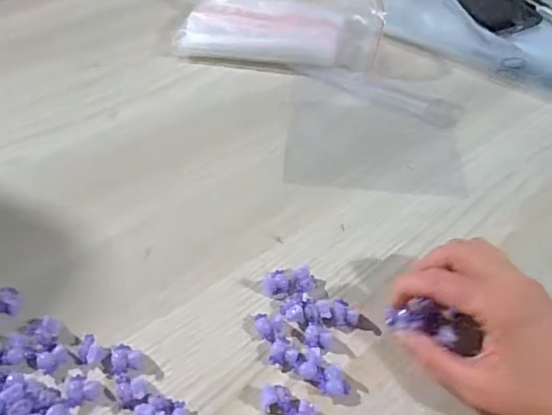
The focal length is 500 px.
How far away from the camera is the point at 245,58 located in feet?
1.76

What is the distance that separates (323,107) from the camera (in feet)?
1.60

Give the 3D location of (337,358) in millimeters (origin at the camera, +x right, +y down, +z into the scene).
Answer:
(40, 99, 329)

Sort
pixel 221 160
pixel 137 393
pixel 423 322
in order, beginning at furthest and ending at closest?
pixel 221 160, pixel 423 322, pixel 137 393

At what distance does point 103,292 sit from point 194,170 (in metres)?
0.12

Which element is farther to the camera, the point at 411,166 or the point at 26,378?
the point at 411,166

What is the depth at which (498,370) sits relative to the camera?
28.8cm

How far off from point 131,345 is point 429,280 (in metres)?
0.20

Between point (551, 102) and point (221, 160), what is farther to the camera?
point (551, 102)

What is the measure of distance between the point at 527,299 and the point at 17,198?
1.191 feet

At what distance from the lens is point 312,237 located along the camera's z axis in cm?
39.1

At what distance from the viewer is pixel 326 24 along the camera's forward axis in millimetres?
515

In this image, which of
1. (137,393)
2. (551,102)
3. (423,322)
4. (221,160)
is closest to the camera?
(137,393)

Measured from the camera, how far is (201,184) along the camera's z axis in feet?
1.35

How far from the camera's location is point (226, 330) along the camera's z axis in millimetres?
342

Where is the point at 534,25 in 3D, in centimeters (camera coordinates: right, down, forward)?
(29.5, -20.7, 57.0)

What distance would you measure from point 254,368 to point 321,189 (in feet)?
0.54

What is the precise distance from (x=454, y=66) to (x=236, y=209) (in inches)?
11.48

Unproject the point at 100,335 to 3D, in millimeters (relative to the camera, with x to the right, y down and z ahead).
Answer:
(-118, 86, 336)

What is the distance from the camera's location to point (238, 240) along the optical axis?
387 mm

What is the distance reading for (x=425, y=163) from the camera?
1.463ft

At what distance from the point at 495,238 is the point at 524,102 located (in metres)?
0.18

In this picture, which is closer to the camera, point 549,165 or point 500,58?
point 549,165
